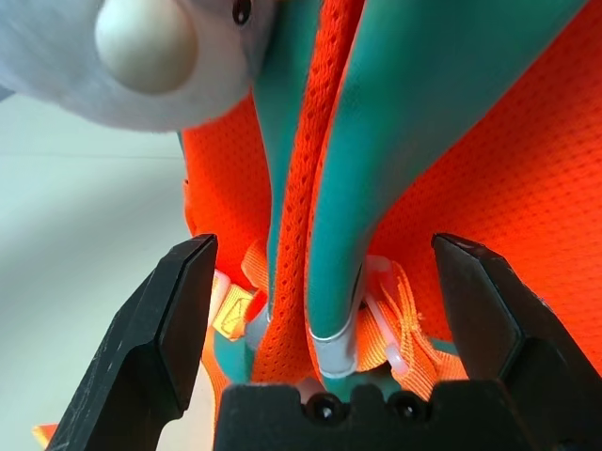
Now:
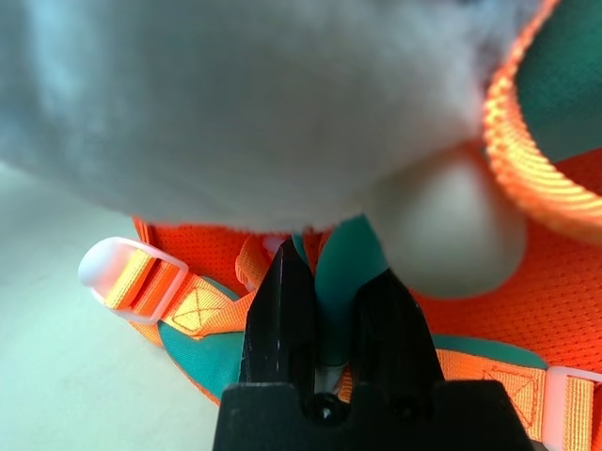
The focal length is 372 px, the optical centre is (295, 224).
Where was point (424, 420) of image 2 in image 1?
on the gripper
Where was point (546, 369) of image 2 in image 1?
out of view
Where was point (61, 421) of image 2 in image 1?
out of view
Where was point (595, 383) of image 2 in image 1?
out of view
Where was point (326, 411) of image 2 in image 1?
on the gripper
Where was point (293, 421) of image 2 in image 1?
on the gripper
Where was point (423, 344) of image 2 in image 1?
on the gripper
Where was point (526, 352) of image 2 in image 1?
out of view
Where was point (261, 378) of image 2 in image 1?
on the gripper
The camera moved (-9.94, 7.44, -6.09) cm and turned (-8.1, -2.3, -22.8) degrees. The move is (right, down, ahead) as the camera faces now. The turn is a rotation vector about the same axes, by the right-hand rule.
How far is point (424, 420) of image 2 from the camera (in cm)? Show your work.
Same point in image 1: it moves with the camera, so can't triangulate
Depth by eye ≈ 6.2 cm
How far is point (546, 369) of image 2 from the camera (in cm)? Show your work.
Same point in image 1: out of view, so can't triangulate
Depth by eye ≈ 11.5 cm
